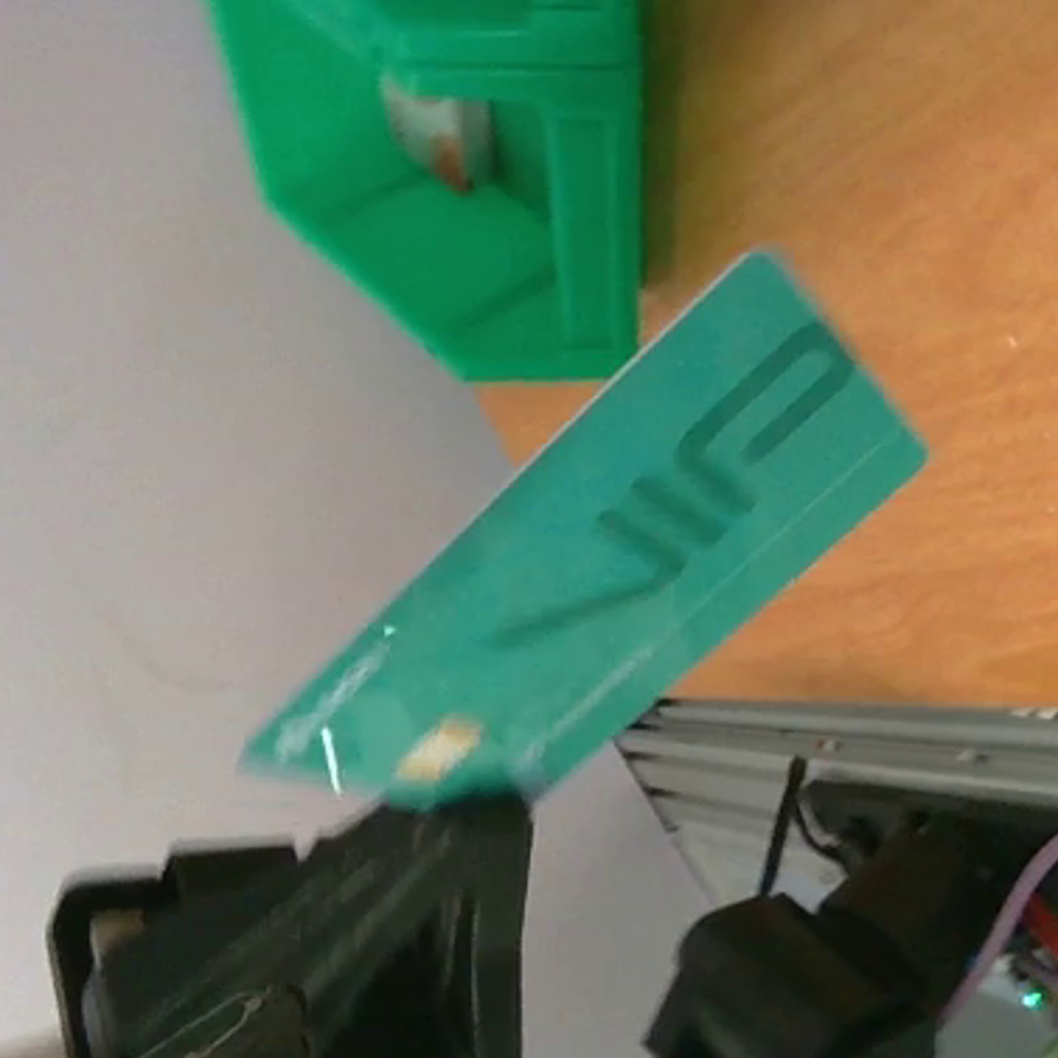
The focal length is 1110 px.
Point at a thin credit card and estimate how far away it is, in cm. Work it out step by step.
Position in the image: (739, 444)
Opposite edges: (373, 793), (845, 349)
Size in the image = sqrt((845 - 373)^2 + (793 - 349)^2) = 648 px
Physical size: about 9.1 cm
Distance = focal length * physical size / size in the image = 1110 * 9.1 / 648 = 15.6 cm
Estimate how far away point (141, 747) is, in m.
0.595
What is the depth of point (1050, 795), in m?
0.409
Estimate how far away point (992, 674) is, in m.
0.400
